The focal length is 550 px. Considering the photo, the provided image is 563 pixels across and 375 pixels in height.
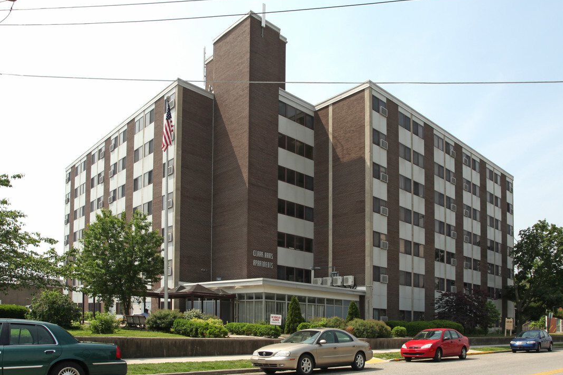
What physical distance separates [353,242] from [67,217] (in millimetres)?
39663

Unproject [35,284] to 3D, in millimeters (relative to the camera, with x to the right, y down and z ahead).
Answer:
(-11754, 4649, 26805)

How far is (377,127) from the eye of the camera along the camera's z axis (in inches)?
1705

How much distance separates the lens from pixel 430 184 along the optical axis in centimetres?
4935

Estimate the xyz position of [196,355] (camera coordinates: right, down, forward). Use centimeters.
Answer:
(-325, 640, 2135)

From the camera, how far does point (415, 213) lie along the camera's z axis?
46.8 metres

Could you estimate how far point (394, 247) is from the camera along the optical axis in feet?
141

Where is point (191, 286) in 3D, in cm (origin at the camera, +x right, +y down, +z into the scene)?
(-543, 592, 3357)

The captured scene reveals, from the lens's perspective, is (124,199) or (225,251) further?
(124,199)

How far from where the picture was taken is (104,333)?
23.1 m

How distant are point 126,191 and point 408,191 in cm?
2473

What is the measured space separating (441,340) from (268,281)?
13029 mm

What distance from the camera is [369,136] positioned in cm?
4206

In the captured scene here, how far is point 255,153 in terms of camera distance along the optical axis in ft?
133

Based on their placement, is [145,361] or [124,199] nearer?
[145,361]

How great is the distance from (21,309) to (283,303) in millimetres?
15430

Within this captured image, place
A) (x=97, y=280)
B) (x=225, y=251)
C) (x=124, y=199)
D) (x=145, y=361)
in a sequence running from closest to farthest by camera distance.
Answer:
(x=145, y=361), (x=97, y=280), (x=225, y=251), (x=124, y=199)

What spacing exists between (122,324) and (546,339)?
24964mm

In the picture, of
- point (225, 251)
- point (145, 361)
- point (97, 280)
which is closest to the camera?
point (145, 361)

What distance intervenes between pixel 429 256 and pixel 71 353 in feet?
130

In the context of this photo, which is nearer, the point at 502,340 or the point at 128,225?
the point at 128,225

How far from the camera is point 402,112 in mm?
46819

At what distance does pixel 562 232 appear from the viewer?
56.2 m
